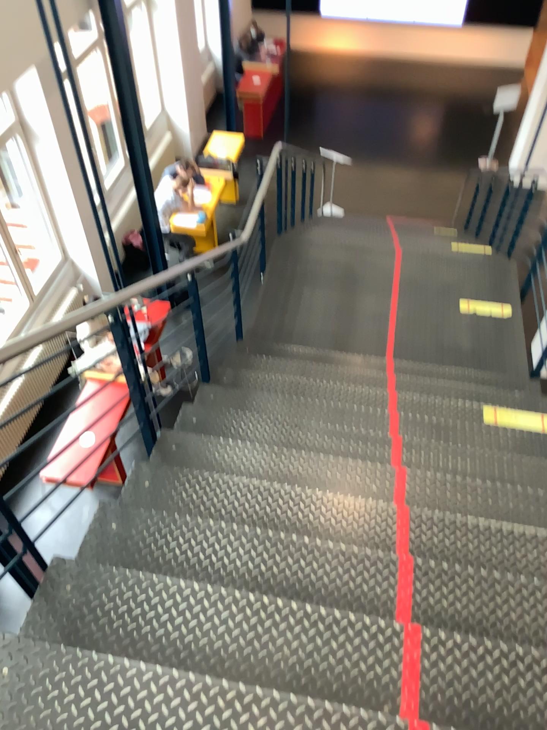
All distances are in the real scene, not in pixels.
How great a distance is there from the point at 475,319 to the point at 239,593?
3.71 meters

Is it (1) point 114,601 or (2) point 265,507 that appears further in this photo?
(2) point 265,507

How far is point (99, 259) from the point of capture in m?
2.30

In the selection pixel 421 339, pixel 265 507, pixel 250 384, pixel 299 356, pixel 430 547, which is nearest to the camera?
pixel 430 547

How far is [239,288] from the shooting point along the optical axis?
472cm

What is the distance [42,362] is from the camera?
5.49 feet

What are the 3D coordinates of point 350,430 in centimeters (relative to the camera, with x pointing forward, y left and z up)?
(320, -42, -39)

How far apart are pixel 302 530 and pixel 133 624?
748mm

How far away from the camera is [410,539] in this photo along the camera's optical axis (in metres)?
2.27

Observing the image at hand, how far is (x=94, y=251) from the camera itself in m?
2.28

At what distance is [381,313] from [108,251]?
2.99 m

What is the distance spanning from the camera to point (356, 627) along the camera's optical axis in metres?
1.79

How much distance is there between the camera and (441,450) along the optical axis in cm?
307

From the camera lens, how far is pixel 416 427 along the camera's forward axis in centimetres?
334

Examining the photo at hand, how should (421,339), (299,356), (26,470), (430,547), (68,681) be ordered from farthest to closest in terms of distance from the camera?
(421,339) → (299,356) → (430,547) → (26,470) → (68,681)

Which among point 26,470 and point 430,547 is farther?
point 430,547

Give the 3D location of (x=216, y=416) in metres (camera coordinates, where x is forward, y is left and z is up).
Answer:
(3.21, 0.30, -0.32)

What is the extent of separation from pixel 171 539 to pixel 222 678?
625 mm

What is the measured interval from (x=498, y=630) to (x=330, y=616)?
516 millimetres

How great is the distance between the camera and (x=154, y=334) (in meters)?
2.80

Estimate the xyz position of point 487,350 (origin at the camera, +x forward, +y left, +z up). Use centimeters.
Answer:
(465, -167, 5)

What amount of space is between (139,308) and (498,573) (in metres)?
1.76

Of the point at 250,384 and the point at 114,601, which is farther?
the point at 250,384
